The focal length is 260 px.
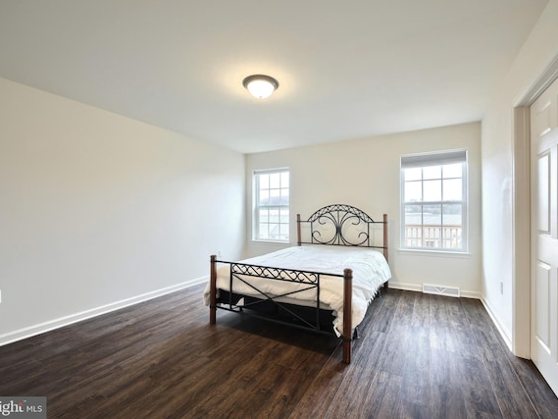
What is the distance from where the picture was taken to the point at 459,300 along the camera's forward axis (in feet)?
10.7

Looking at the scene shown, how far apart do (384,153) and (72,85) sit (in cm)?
393

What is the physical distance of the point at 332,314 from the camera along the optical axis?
2.20 metres

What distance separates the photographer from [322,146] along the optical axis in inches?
179

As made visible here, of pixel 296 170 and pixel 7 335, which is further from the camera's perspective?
pixel 296 170

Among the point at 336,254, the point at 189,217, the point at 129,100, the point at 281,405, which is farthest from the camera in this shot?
the point at 189,217

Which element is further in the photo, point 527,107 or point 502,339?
point 502,339

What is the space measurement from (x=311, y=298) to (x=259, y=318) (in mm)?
708

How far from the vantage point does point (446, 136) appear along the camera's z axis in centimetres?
353

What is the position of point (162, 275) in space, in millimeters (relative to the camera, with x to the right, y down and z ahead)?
(-1664, 944, 3786)

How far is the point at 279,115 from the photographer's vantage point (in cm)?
324

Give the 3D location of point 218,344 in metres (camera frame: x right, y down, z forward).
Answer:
(-0.54, 1.21, 2.33)

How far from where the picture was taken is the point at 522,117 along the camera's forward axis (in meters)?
1.92

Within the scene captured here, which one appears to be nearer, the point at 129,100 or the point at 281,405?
the point at 281,405

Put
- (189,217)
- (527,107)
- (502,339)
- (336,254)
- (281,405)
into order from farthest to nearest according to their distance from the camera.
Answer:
(189,217), (336,254), (502,339), (527,107), (281,405)

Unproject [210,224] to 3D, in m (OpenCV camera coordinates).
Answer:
(-1.18, 0.26, 4.55)

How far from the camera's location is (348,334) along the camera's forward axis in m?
1.99

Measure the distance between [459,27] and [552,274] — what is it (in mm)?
1737

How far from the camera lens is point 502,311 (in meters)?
2.32

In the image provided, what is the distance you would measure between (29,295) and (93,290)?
54 centimetres

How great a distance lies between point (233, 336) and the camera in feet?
8.17

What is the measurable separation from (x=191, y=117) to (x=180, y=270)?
2.27m

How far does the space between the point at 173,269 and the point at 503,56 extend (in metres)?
4.43
